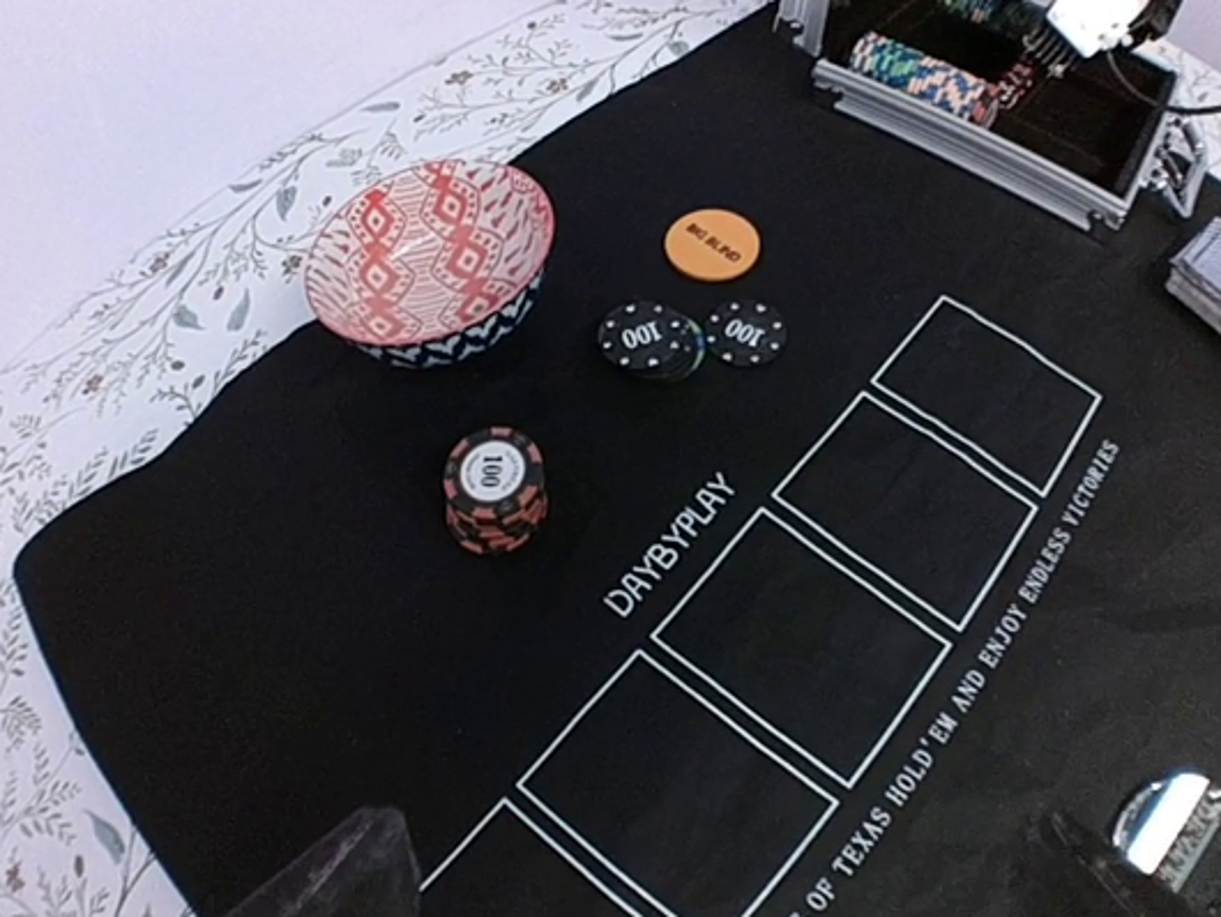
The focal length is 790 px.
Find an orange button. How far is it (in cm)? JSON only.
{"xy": [713, 243], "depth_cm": 39.4}
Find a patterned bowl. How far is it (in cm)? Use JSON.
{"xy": [429, 263], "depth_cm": 37.5}
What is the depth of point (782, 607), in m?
0.303
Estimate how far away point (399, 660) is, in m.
0.288
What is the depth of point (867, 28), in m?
0.447
